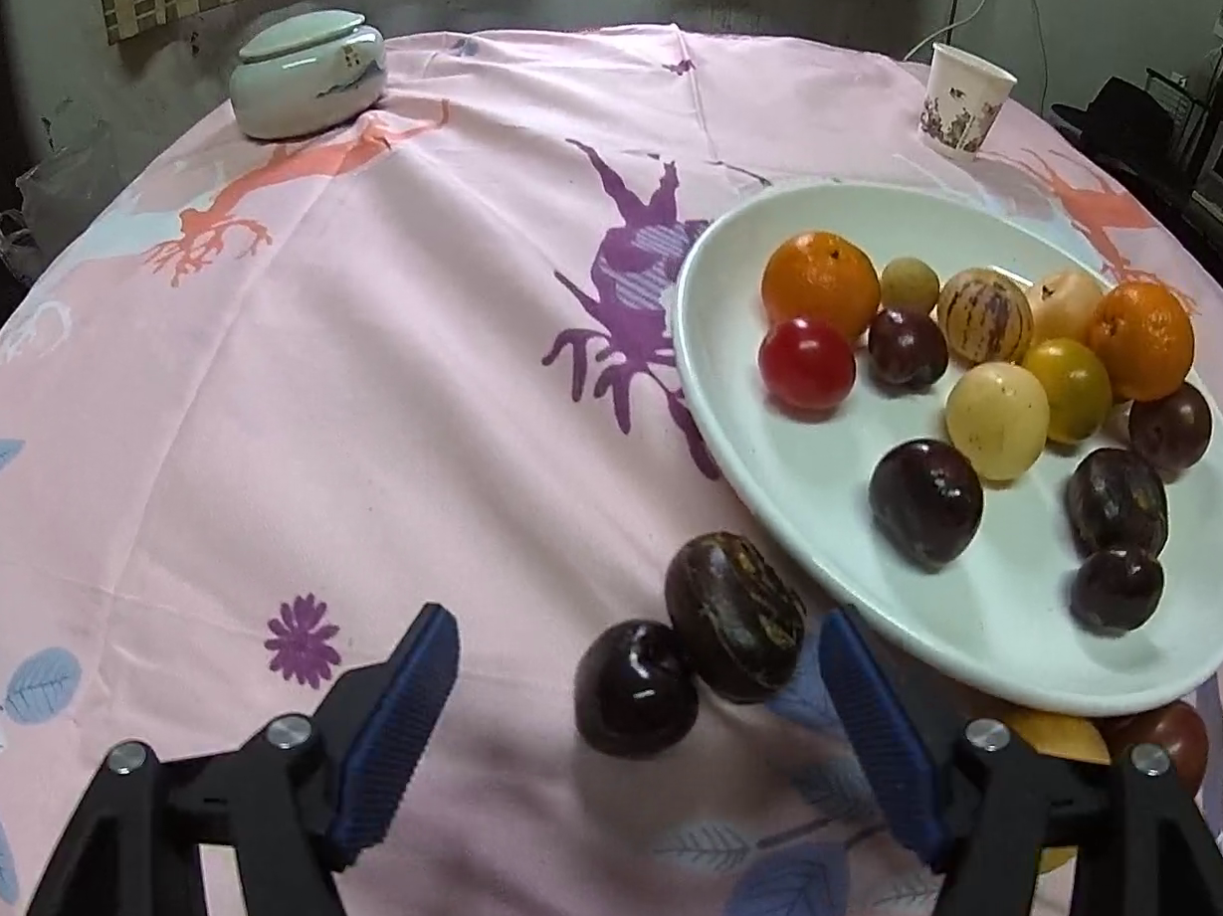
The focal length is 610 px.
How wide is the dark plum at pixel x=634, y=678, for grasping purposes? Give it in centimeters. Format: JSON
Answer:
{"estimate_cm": 3}
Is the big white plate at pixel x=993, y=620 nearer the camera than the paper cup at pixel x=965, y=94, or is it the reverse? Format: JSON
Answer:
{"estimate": "big white plate"}
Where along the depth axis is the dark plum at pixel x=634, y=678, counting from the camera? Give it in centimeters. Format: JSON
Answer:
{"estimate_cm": 12}
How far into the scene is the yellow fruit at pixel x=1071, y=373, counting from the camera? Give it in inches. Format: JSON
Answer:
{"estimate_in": 7}
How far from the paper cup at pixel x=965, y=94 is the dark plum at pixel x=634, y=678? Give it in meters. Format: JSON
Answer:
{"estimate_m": 0.46}
